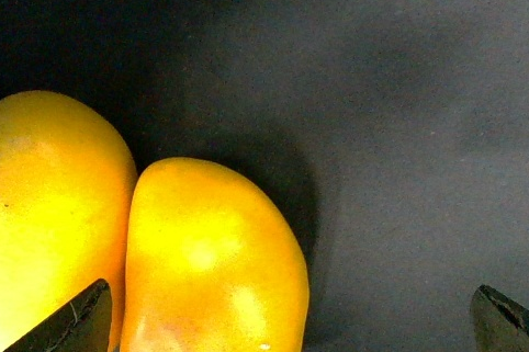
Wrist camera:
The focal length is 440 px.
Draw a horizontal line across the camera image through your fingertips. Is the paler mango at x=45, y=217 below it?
no
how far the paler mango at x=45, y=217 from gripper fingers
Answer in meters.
0.074
